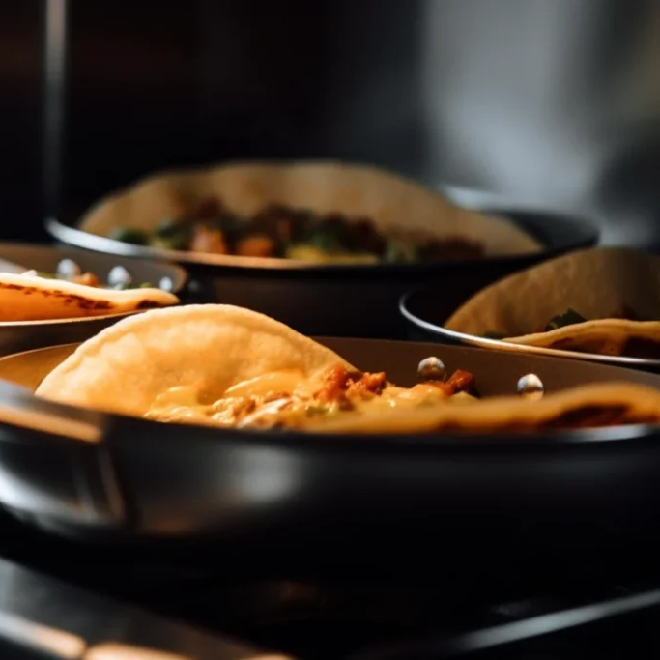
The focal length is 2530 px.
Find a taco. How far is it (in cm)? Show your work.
Position in the image: (301, 217)
Edges: (95, 206), (538, 245)
Size in pixels = √((538 − 95)² + (245 − 206)²) = 445 px
Real size ≈ 21.3 cm
Depth = focal length × real size / size in pixels = 2530 × 21.3 / 445 = 121.1 cm
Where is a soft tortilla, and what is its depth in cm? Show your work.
Position in the image: (308, 194)
Edges: (99, 202), (538, 245)
Size in pixels = √((538 − 99)² + (245 − 202)²) = 441 px
Real size ≈ 21.7 cm
Depth = focal length × real size / size in pixels = 2530 × 21.7 / 441 = 124.5 cm
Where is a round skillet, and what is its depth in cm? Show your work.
Position in the image: (339, 282)
Edges: (58, 239), (596, 239)
Size in pixels = 596 − 58 = 538 px
Real size ≈ 21.7 cm
Depth = focal length × real size / size in pixels = 2530 × 21.7 / 538 = 102.0 cm
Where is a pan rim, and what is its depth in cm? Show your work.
Position in the image: (333, 269)
Edges: (48, 233), (599, 237)
Size in pixels = √((599 − 48)² + (237 − 233)²) = 551 px
Real size ≈ 22.7 cm
Depth = focal length × real size / size in pixels = 2530 × 22.7 / 551 = 104.2 cm
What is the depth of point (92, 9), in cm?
136.2
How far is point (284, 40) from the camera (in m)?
1.346
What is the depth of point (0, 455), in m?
0.751
